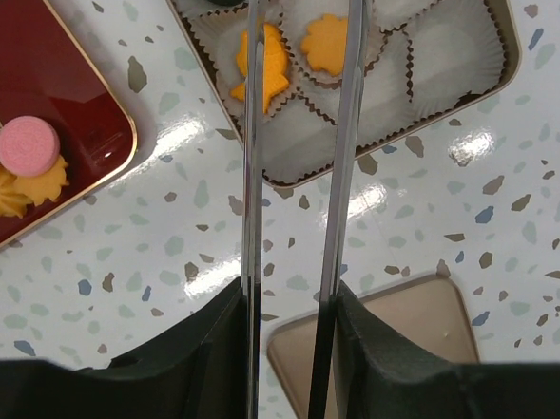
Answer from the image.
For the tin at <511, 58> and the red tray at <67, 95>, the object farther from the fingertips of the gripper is the red tray.
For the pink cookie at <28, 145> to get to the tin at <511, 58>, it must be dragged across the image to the right.
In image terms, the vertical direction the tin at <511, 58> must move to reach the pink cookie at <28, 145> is down.
